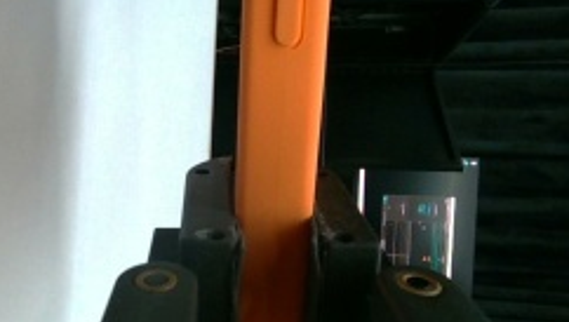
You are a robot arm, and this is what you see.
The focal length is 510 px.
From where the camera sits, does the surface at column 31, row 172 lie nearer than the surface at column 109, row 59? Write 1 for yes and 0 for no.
1

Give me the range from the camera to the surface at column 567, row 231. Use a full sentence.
The estimated depth of the surface at column 567, row 231 from the camera is 2.88 metres.

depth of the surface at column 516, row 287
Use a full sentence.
The surface at column 516, row 287 sits 2.94 metres from the camera.

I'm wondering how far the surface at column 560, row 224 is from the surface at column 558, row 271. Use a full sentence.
The distance from the surface at column 558, row 271 to the surface at column 560, row 224 is 0.26 metres.

